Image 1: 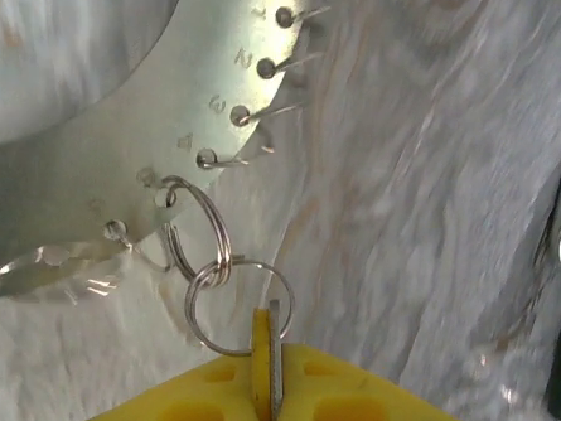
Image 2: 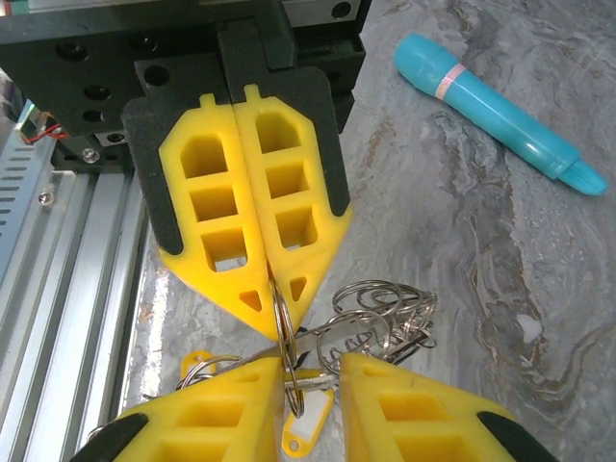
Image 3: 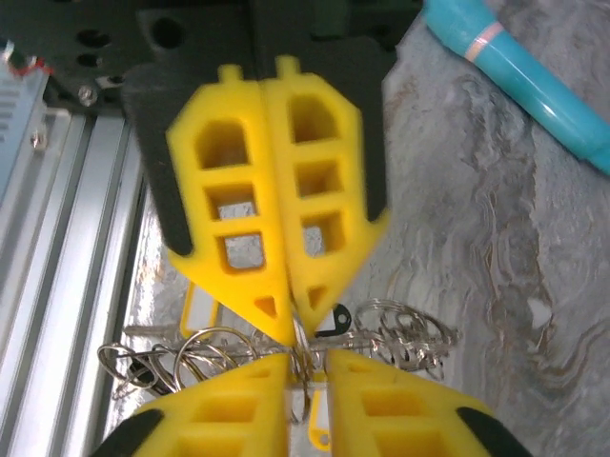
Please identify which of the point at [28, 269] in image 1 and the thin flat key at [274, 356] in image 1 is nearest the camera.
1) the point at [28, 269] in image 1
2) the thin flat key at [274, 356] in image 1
2
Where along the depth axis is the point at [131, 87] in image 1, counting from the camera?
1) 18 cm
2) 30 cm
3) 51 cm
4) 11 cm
4
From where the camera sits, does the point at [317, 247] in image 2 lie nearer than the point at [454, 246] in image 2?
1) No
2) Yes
2
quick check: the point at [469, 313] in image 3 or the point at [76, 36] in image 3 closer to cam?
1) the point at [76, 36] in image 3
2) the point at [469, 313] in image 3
1
